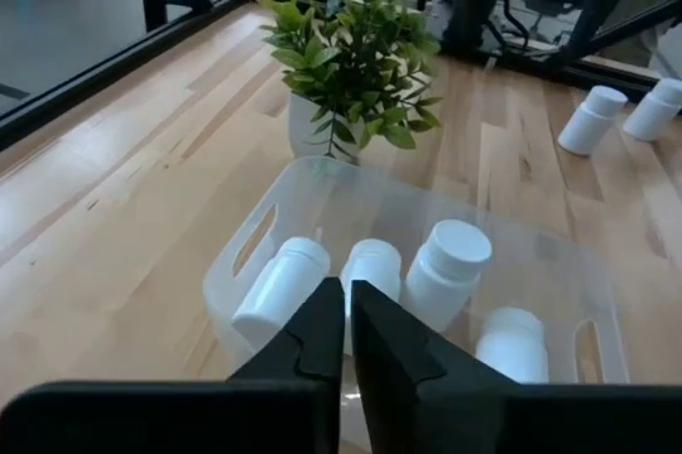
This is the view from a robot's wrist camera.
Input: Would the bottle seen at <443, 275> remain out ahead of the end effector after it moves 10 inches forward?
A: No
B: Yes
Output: A
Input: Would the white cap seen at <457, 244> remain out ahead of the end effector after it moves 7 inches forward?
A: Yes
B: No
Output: B
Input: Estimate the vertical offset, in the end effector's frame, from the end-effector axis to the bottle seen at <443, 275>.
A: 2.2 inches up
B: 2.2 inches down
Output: B
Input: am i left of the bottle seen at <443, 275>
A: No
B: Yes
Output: B
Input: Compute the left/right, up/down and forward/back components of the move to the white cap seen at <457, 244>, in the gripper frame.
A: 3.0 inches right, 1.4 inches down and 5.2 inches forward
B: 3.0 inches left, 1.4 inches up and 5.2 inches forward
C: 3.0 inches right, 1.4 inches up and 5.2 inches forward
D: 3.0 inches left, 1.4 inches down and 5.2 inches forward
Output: A
